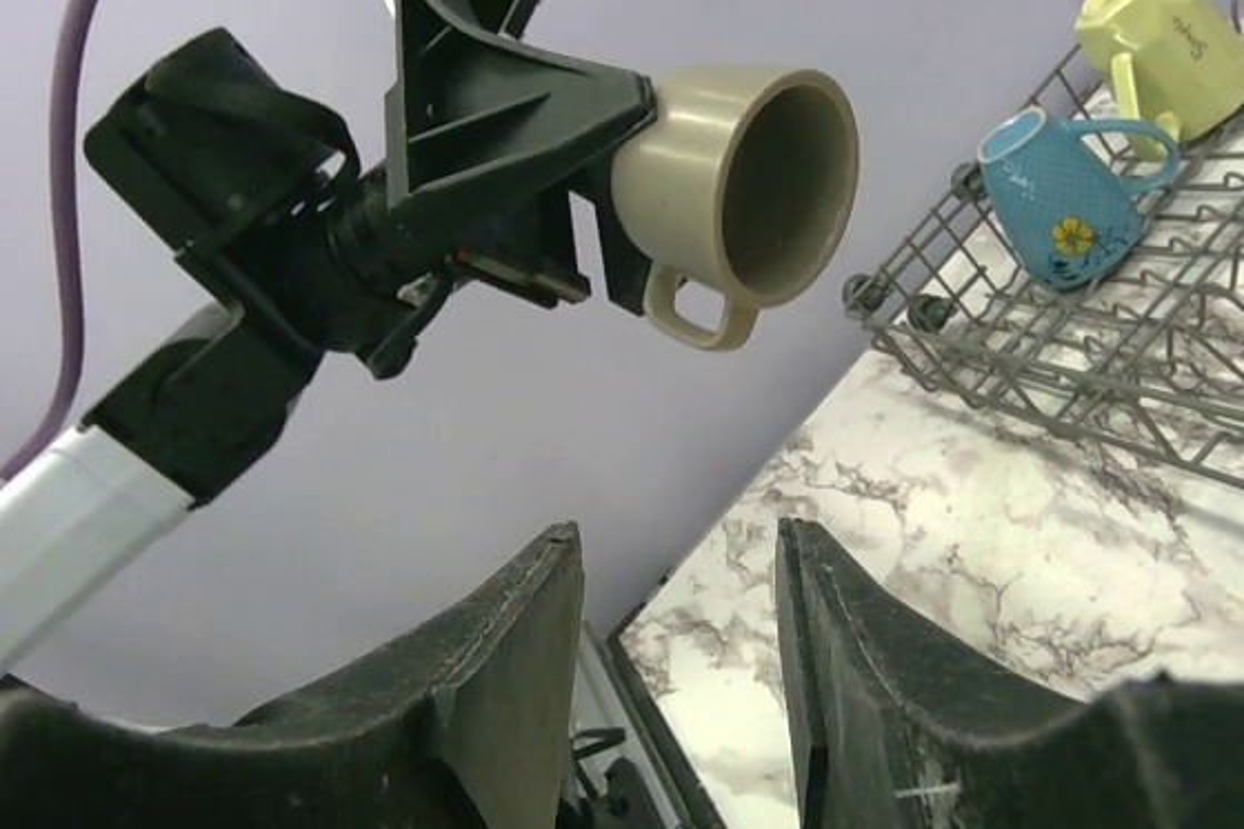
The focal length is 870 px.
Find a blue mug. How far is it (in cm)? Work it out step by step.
Location: (1069, 214)
Endpoints: (1057, 121), (1124, 254)
Apparent size = sqrt((1124 - 1057)^2 + (254 - 121)^2) = 149 px
Actual size: about 9.9 cm
Depth = focal length * actual size / apparent size = 870 * 9.9 / 149 = 57.8 cm
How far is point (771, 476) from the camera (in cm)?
74.5
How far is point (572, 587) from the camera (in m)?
0.137
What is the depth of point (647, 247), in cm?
25.4
